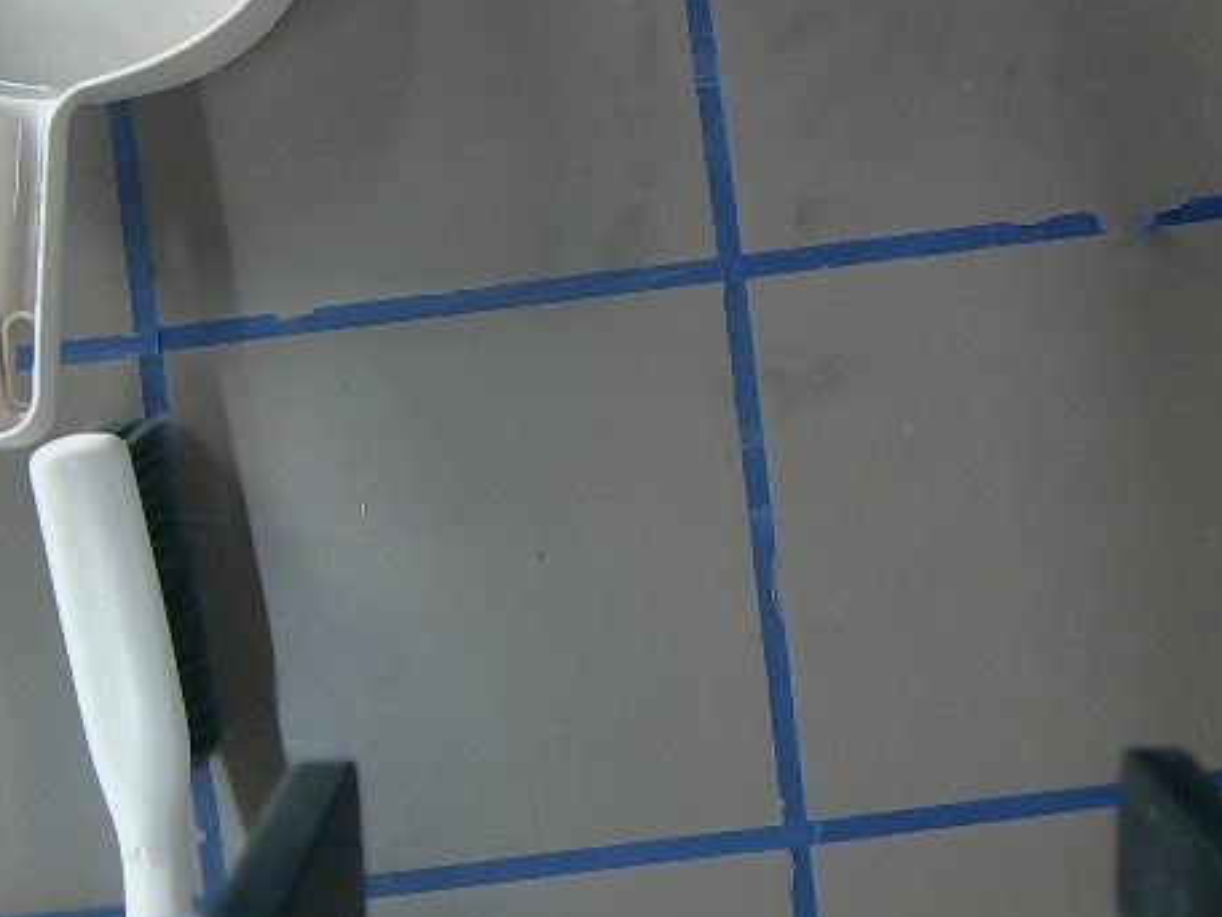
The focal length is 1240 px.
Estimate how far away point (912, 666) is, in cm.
52.1
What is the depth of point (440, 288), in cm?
51.7
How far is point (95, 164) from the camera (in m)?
0.515
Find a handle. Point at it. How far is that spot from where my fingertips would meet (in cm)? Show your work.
Where the fingertips would meet: at (735, 789), depth ≈ 16.0 cm
Handle: at (12, 280), depth ≈ 46.2 cm
Ahead = object depth - fingertip depth = 46.2 - 16.0 = 30.2 cm
Right of the fingertips ≈ -25.0 cm
Down from the fingertips ≈ -7.6 cm
Distance = √(ahead² + right² + down²) = √(30.2² + (-25.0)² + (-7.6)²) = 39.9 cm
